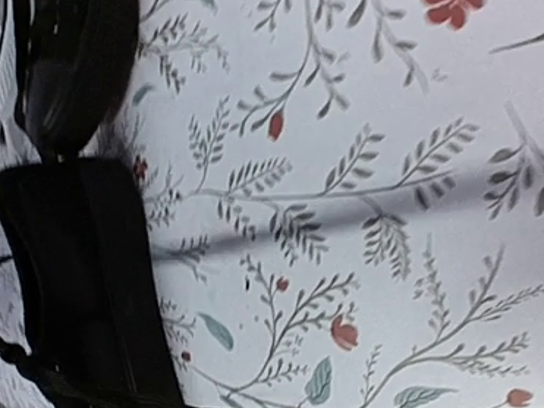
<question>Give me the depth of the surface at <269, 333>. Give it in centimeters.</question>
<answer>19.9 cm.</answer>
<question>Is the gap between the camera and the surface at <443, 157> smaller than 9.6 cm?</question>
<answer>No.</answer>
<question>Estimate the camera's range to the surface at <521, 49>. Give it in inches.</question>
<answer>4.7 in.</answer>
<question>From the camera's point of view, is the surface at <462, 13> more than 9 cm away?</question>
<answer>Yes.</answer>
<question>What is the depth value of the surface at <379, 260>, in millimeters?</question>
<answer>158 mm.</answer>
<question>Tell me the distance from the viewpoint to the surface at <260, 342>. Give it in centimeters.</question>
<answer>20.3 cm.</answer>
